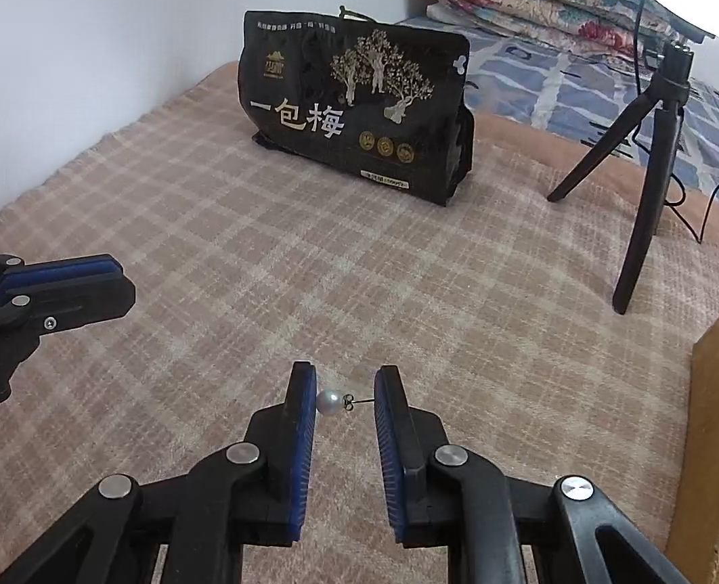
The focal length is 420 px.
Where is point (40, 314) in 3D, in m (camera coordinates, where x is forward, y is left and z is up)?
(0.111, 0.108, -0.009)

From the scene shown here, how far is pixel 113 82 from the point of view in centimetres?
42.1

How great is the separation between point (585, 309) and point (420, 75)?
0.217 meters

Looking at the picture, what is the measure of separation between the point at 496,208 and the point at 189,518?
345 mm

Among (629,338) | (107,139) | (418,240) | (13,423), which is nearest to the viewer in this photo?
(13,423)

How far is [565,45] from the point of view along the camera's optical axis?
0.815 meters

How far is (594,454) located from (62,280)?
0.275 metres

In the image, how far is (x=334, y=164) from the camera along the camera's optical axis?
37.9 centimetres

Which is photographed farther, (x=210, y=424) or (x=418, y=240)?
(x=418, y=240)

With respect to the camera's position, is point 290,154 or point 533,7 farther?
point 533,7

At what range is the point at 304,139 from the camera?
0.379 metres

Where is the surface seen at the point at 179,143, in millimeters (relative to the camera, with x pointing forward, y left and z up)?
(426, 206, 170)

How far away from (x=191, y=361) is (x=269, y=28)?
307 millimetres

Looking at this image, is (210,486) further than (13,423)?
No

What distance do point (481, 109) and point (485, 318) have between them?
1.226 ft

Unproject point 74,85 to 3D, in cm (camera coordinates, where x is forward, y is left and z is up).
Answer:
(37.4, 34.7, 24.8)

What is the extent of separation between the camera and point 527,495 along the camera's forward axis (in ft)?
0.223

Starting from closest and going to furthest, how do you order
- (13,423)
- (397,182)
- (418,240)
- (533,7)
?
(13,423) → (418,240) → (397,182) → (533,7)

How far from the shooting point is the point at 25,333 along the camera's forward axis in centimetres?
10.2

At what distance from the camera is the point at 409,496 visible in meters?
0.070

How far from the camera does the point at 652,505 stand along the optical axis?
0.173m

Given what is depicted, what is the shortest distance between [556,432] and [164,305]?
26.7 centimetres

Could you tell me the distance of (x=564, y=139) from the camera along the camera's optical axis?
0.445 metres
